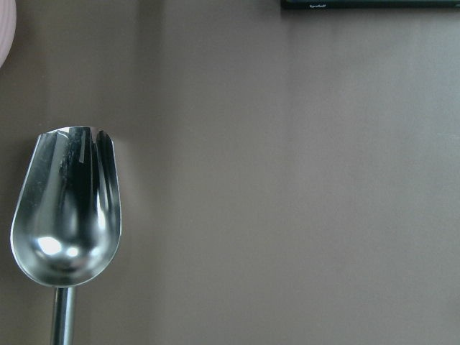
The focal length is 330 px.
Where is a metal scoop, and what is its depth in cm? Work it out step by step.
Position in the image: (66, 229)
Endpoints: (13, 220), (116, 247)
Size in the image = sqrt((116 - 13)^2 + (247 - 220)^2) = 106 px
True size ≈ 9.3 cm
Depth = focal length * true size / size in the image = 330 * 9.3 / 106 = 29.0 cm
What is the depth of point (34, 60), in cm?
31.9
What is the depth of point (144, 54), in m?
0.322
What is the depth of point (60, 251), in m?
0.297
